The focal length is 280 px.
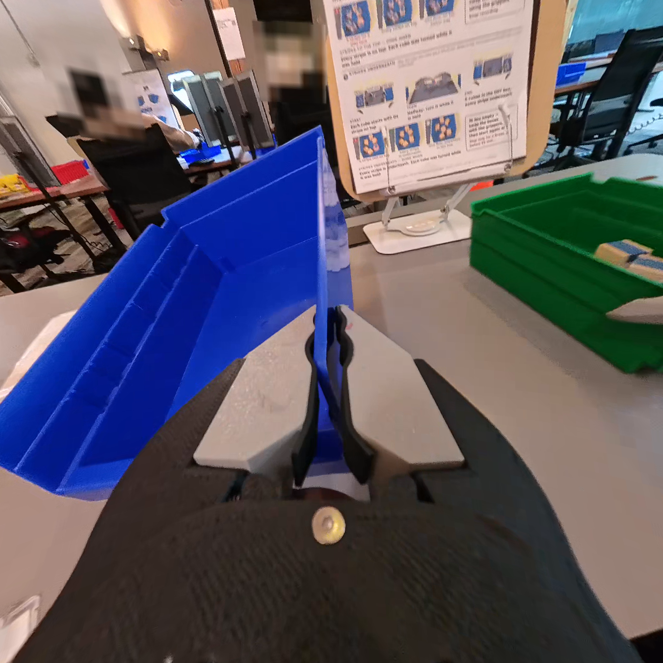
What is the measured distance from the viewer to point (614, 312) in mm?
254

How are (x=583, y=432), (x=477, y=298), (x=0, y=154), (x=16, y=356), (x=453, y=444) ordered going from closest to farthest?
(x=453, y=444) < (x=583, y=432) < (x=477, y=298) < (x=16, y=356) < (x=0, y=154)

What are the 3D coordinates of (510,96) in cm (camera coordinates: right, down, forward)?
(27.2, -35.7, 42.2)

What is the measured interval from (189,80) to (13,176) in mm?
1686

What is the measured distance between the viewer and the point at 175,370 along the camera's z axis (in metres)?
0.269

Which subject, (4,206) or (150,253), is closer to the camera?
(150,253)

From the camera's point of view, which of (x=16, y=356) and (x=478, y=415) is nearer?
(x=478, y=415)

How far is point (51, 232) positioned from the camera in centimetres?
208.3

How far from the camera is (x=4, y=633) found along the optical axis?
207 millimetres

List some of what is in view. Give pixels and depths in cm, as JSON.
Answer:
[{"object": "board", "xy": [430, 89], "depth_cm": 41.2}, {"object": "green bin", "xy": [538, 258], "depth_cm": 33.4}, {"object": "grey table", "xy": [532, 407], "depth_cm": 27.4}, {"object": "empty blue bin", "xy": [251, 287], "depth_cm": 33.3}]

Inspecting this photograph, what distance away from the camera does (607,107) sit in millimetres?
2234

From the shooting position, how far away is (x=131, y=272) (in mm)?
263

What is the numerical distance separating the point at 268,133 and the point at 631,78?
9.336ft

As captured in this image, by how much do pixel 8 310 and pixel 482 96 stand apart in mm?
1019

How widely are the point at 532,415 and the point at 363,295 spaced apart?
0.913 feet

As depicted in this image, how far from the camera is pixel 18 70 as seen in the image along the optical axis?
14.671ft

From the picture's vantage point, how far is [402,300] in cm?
43.6

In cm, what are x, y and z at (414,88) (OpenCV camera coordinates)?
(12.3, -35.8, 41.0)
